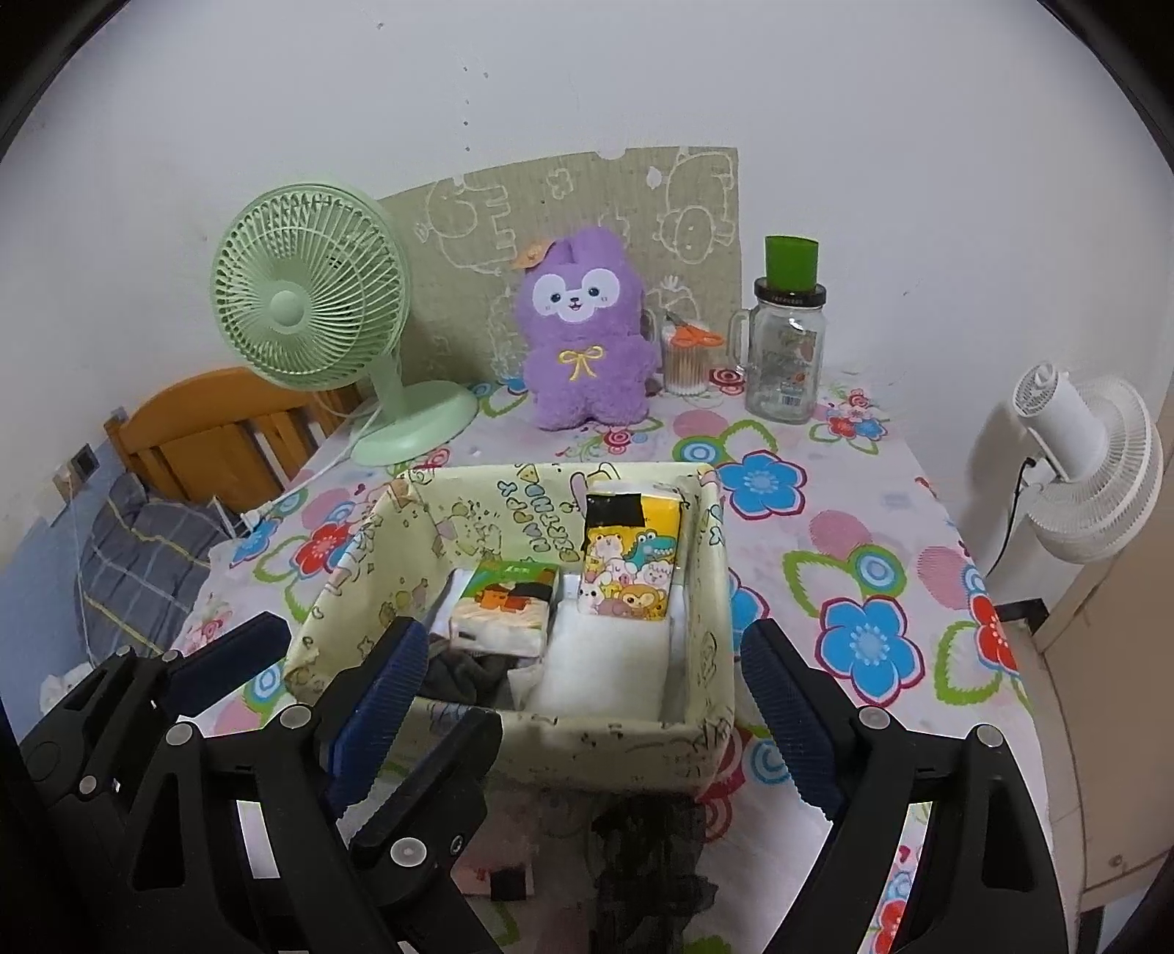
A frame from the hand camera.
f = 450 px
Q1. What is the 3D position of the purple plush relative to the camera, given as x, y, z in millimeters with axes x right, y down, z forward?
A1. (4, -169, 422)

